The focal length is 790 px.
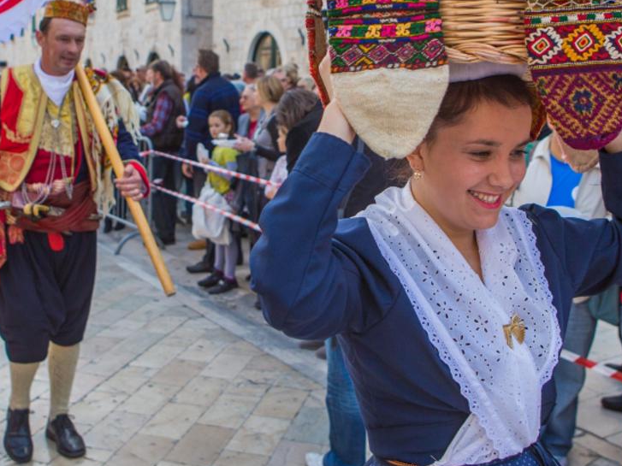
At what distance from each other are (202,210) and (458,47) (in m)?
6.13

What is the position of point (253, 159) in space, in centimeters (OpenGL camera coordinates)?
(-55, 71, -764)

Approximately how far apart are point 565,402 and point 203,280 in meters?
4.31

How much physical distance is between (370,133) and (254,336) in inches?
189

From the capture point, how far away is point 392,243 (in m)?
1.72

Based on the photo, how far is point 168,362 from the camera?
553 centimetres

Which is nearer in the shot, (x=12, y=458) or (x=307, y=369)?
(x=12, y=458)

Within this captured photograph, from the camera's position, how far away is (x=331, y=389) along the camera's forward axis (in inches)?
149

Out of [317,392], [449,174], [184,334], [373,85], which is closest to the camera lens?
[373,85]

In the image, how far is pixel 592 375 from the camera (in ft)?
17.6

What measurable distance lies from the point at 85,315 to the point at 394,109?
3.22 m

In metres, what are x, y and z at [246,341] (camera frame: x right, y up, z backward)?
(-0.48, -0.81, -5.98)

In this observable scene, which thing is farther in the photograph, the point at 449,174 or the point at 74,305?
the point at 74,305

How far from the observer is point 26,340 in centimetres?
393

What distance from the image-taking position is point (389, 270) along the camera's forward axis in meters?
1.67

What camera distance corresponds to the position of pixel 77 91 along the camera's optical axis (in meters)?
4.03

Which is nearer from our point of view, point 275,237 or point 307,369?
point 275,237

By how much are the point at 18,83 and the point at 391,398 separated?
2939mm

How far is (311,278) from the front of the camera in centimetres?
149

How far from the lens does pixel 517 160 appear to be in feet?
5.52

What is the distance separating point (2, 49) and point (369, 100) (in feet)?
142

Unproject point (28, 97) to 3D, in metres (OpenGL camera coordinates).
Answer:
(-1.40, 0.67, -3.88)

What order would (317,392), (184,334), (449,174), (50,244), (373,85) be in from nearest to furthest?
(373,85), (449,174), (50,244), (317,392), (184,334)
